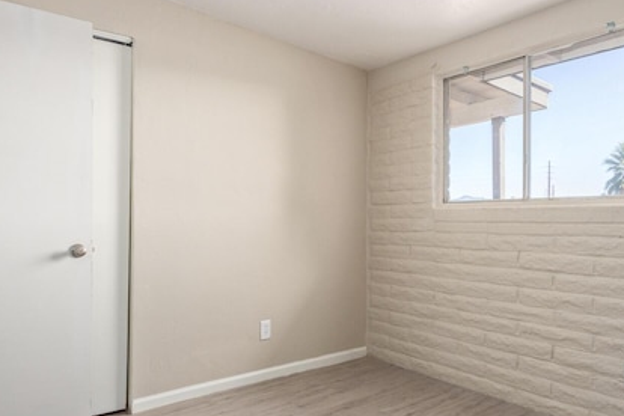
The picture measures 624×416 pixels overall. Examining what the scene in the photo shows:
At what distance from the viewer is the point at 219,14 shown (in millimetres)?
2853

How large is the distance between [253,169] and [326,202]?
2.25 feet

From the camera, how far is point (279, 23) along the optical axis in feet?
9.73

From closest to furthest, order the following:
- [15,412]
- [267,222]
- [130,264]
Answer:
[15,412] → [130,264] → [267,222]

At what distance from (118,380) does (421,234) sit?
7.08 feet

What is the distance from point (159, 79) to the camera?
267 centimetres

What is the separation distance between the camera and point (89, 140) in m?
2.30

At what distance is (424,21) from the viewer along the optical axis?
2.85 meters

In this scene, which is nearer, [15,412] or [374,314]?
[15,412]

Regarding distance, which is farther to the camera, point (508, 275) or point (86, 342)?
point (508, 275)

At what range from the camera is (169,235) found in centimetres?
270

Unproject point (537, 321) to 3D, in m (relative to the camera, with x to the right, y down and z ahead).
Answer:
(1.31, 0.66, 2.57)

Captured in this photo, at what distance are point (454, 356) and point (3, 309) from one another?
2.58 meters

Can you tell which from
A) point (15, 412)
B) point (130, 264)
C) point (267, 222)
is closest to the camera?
point (15, 412)

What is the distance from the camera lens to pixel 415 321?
330cm

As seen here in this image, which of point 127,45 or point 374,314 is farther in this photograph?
point 374,314

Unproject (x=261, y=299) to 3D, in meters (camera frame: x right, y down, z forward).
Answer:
(-0.34, 0.63, 3.10)

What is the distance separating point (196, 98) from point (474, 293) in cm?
214

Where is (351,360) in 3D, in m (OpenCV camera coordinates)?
(0.32, 1.21, 3.54)

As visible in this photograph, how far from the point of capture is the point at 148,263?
8.59ft

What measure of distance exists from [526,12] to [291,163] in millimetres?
1753

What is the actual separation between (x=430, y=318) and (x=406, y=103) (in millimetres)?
1612

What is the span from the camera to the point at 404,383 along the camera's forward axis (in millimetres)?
3023
